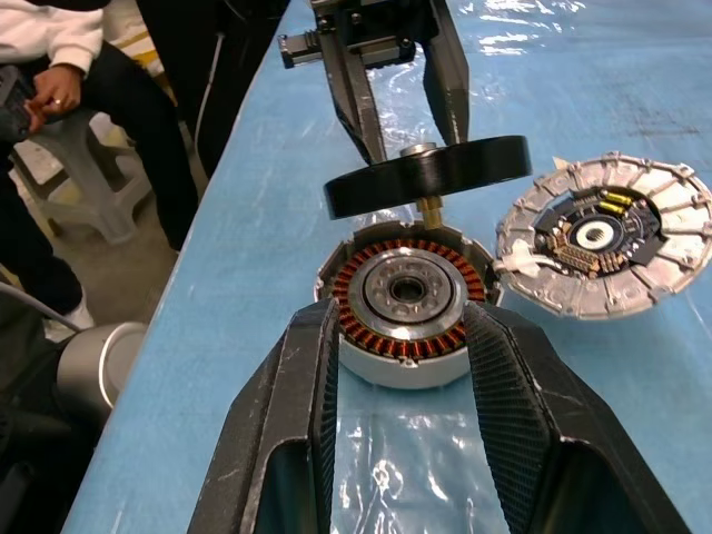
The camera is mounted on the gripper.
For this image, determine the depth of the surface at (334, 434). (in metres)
Around 0.079 metres

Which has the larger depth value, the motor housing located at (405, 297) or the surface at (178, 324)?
The surface at (178, 324)

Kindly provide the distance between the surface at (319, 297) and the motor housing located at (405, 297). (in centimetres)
Around 4.1 centimetres

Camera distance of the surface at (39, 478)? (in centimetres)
Around 25.3 centimetres

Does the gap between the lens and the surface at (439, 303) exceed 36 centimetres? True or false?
False

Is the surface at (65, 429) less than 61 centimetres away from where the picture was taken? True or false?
True

